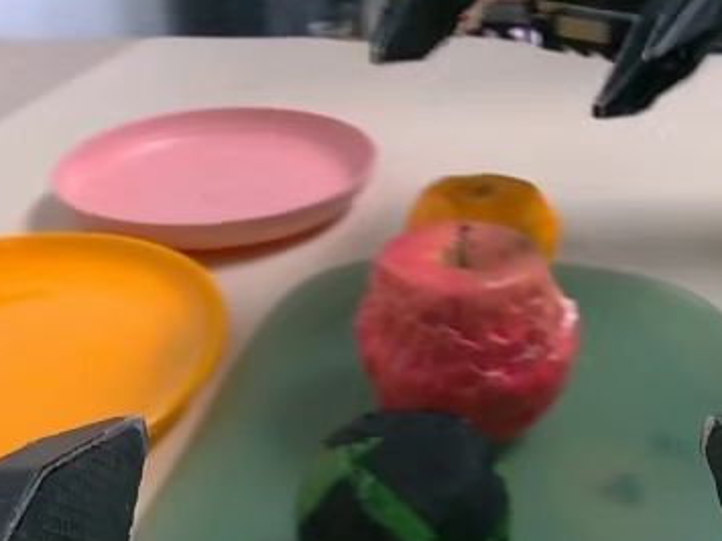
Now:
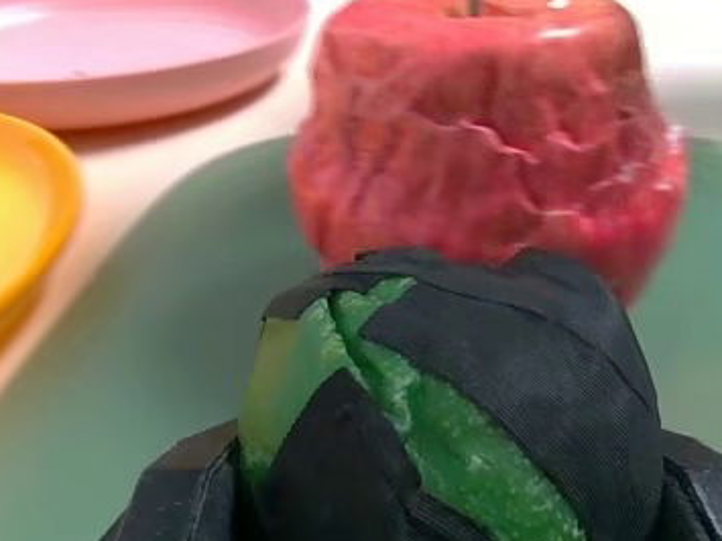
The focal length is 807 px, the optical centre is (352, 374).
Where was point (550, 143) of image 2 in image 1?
[488, 339]
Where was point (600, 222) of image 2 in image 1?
[516, 378]
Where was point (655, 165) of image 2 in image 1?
[550, 345]
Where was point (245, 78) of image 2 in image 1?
[327, 212]
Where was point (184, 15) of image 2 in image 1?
[280, 144]
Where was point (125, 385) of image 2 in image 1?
[255, 443]
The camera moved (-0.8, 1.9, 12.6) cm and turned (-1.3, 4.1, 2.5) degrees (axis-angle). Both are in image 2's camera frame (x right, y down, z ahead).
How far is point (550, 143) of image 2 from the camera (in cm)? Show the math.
Match in image 1: (488, 339)
Lens distortion: small
Corrected for the turn = (488, 339) rotated by (1.3, -4.1, -2.5) degrees = (427, 316)
Disparity in y = 316 - 143 = 173 px
Pixels from centre = 316 - 374 = -58 px
Depth = (focal length * move down - pixels from centre * move ahead) / disparity = (807 * 1.9 - (-58) * 12.6) / 173 = (1533.3 - (-730.8)) / 173 = 2264.1 / 173 = 13.1 cm
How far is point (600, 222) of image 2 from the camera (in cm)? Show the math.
Match in image 1: (516, 378)
Lens distortion: small
Corrected for the turn = (516, 378) rotated by (1.3, -4.1, -2.5) degrees = (456, 354)
Disparity in x = 456 - 600 = -144 px
Pixels from centre = 456 - 352 = 104 px
Depth = (focal length * move right - pixels from centre * move ahead) / disparity = (807 * (-0.8) - 104 * 12.6) / (-144) = (-645.6 - 1310.4) / (-144) = -1956 / (-144) = 13.6 cm
